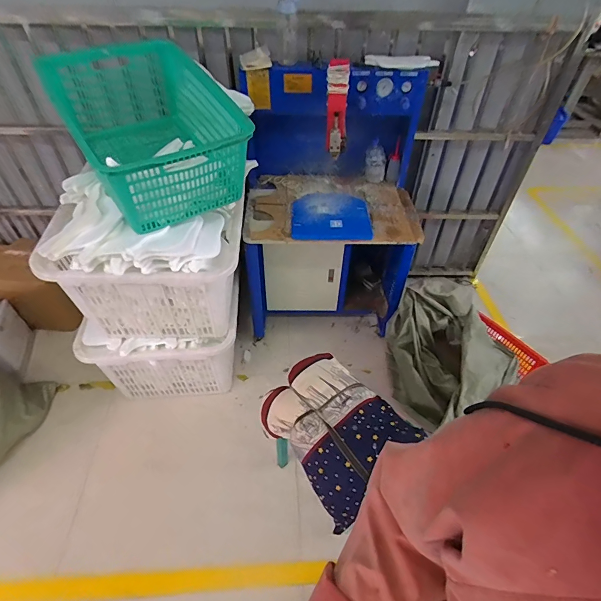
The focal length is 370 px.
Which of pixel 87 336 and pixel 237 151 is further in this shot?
pixel 87 336

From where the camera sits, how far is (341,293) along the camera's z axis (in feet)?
5.66

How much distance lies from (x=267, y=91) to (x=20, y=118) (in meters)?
1.04

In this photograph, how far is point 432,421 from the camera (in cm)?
129.7

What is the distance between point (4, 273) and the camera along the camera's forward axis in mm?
1649

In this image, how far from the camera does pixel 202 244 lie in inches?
41.29

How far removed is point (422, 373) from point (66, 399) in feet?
4.68

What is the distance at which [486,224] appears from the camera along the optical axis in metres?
1.83

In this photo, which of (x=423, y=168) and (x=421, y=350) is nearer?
(x=421, y=350)

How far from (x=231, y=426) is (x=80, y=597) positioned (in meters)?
0.67

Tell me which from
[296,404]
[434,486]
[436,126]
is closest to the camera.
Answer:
[434,486]

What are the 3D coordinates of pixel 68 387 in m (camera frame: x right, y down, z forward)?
(-0.973, 0.365, 1.537)

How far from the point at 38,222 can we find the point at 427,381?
1.93 metres

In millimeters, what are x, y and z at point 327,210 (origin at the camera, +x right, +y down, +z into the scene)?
(105, -348, 1421)

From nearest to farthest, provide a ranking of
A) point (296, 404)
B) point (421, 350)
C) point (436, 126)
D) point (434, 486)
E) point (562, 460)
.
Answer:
point (562, 460) < point (434, 486) < point (296, 404) < point (421, 350) < point (436, 126)

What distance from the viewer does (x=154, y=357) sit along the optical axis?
50.97 inches

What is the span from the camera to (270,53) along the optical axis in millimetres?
1366

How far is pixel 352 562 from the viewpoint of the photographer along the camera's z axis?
398 mm

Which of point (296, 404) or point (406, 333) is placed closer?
point (296, 404)

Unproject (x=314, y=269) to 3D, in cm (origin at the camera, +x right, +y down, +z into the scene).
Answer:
(6.1, -13.6, 161.7)

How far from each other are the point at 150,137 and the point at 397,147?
930mm

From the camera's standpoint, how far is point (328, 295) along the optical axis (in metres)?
1.72

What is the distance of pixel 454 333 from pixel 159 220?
114.3 cm
